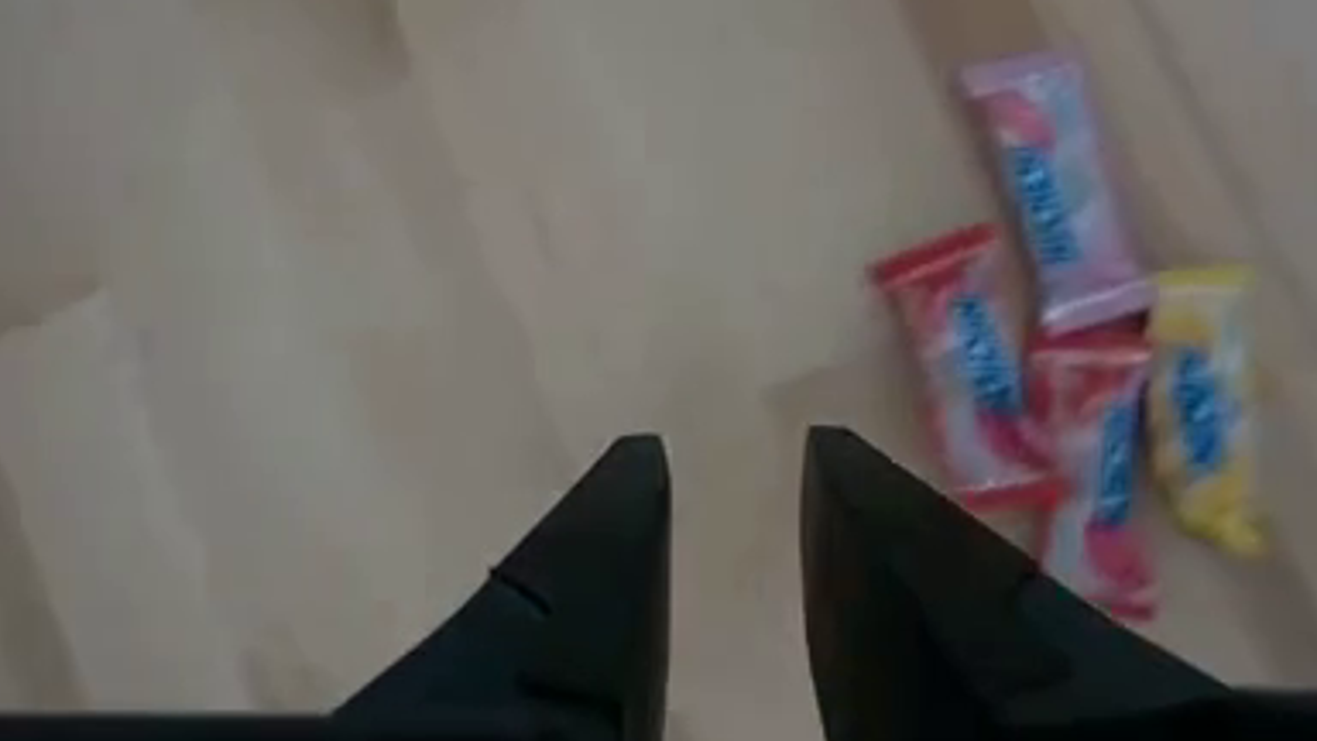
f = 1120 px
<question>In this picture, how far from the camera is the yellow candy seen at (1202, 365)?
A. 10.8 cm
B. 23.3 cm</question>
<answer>B</answer>
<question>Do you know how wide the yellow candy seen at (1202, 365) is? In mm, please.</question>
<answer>19 mm</answer>
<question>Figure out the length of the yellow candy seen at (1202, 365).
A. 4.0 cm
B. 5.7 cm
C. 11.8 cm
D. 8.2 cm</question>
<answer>B</answer>
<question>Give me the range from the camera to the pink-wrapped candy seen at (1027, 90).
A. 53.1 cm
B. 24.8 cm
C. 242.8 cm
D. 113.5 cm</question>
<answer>B</answer>
